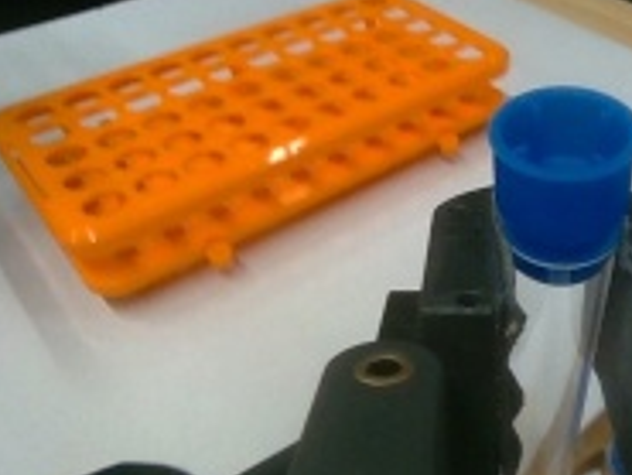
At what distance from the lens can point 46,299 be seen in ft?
1.196

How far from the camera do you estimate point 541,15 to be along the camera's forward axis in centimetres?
52.8

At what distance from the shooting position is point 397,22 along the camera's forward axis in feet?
1.425

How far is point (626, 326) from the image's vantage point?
7.8 centimetres

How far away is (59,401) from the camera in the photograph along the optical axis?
319mm

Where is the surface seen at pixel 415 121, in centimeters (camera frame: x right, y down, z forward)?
(5.4, -6.3, 39.8)

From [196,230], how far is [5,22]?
0.924 metres

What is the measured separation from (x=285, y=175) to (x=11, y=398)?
14.7 cm

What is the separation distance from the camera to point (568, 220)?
6.5cm

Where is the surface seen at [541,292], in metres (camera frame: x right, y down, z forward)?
(0.023, 0.006, 0.074)

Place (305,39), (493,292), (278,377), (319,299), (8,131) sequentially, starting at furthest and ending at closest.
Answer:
(305,39)
(8,131)
(319,299)
(278,377)
(493,292)

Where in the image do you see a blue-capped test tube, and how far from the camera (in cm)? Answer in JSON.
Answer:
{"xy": [558, 302], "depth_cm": 7.4}

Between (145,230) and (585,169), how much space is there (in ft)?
0.918

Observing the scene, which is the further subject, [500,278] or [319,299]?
[319,299]

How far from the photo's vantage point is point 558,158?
0.069m

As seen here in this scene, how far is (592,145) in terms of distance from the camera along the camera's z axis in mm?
67

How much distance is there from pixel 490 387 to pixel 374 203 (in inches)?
12.40

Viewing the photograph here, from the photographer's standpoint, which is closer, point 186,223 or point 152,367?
point 152,367
